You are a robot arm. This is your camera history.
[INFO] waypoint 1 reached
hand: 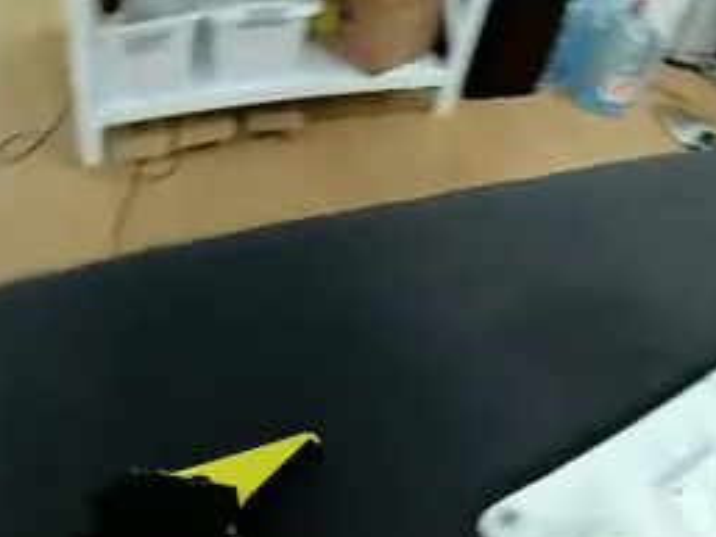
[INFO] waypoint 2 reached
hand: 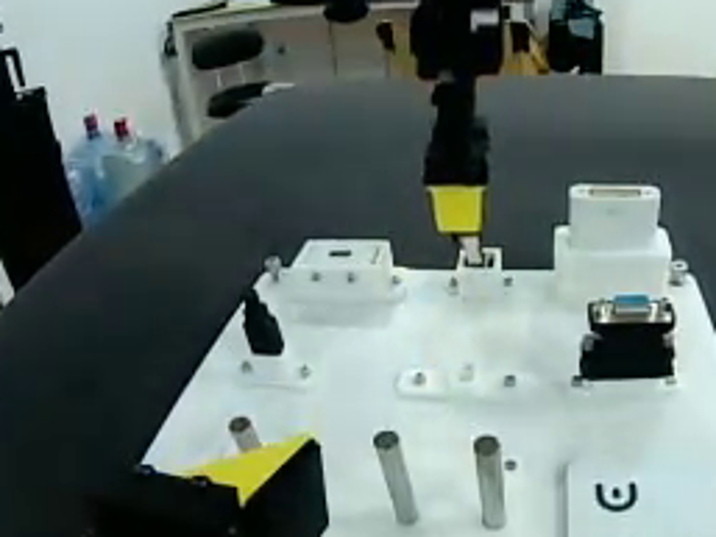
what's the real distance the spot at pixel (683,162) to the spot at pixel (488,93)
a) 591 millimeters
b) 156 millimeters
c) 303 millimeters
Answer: c
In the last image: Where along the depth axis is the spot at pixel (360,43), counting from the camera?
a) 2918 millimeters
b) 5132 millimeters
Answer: a
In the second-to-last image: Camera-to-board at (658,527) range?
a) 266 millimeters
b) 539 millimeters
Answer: a
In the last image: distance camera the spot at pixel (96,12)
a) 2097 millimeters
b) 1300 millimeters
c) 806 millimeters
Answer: a
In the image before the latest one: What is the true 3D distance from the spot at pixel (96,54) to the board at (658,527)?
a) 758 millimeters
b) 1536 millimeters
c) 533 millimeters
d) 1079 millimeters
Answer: b
